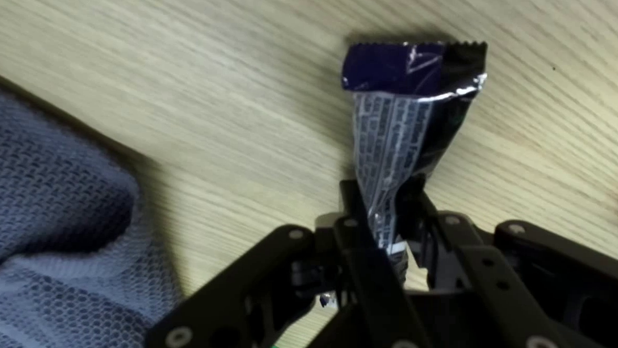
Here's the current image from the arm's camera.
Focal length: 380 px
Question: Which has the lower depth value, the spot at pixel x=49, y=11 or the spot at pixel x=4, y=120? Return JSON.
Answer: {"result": "spot at pixel x=49, y=11"}

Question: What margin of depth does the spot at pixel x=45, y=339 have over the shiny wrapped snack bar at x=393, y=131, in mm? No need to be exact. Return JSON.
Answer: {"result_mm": 118}

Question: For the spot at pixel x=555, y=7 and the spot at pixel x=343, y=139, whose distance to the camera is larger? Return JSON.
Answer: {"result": "spot at pixel x=343, y=139"}

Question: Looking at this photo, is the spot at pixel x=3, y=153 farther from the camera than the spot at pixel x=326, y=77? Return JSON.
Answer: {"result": true}

